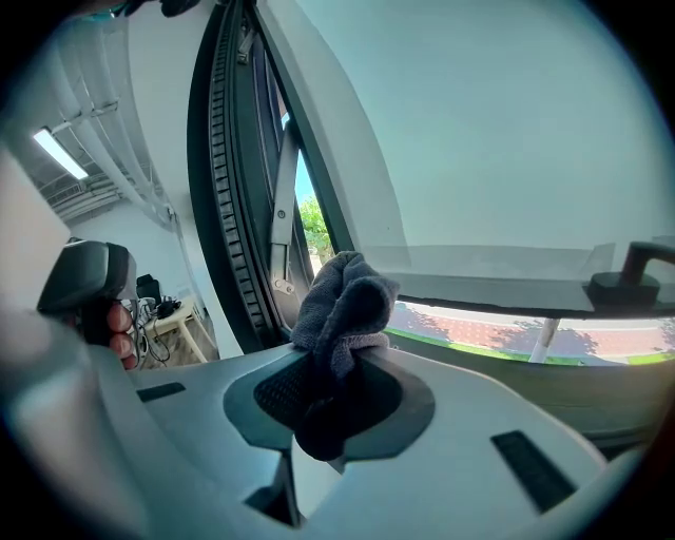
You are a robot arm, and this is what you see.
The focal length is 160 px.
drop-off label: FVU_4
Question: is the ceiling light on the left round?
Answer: no, the ceiling light is long and rectangular.

Question: The cloth seen at x=340, y=307 is how far from the camera? I need it in millimetres. Number only.
Answer: 78

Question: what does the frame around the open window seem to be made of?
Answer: it looks like it's made of dark metal.

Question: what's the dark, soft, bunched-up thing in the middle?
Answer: it's a dark grey cloth held in the gripper.

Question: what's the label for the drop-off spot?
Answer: FVU_4

